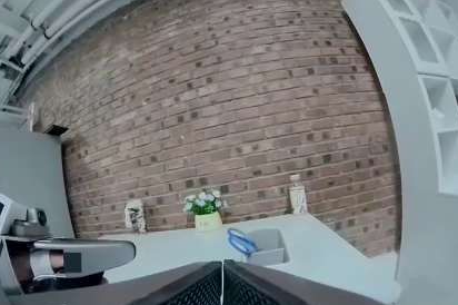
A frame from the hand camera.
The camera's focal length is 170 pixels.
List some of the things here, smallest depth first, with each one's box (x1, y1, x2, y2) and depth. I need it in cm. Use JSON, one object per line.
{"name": "gray plastic bin", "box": [246, 229, 289, 266], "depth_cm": 32.5}
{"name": "blue scissors", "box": [228, 228, 259, 256], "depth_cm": 34.2}
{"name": "white flower pot", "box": [195, 211, 222, 232], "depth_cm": 73.2}

